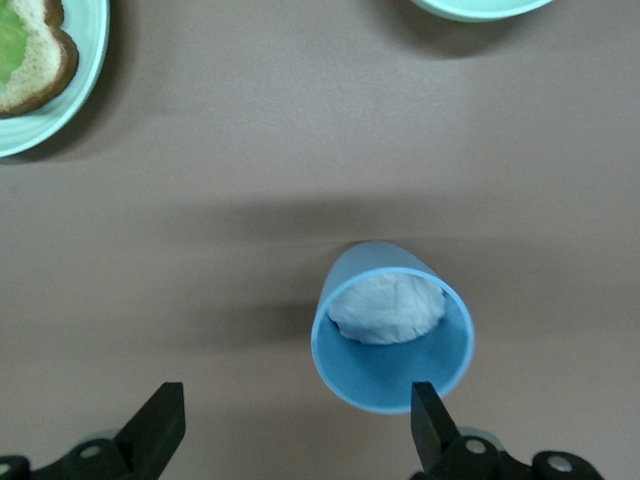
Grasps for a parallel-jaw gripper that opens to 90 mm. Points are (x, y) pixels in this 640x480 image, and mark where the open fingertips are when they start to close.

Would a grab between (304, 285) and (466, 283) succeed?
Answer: Yes

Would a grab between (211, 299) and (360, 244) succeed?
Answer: No

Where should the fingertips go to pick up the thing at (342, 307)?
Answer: [[312, 306], [438, 266]]

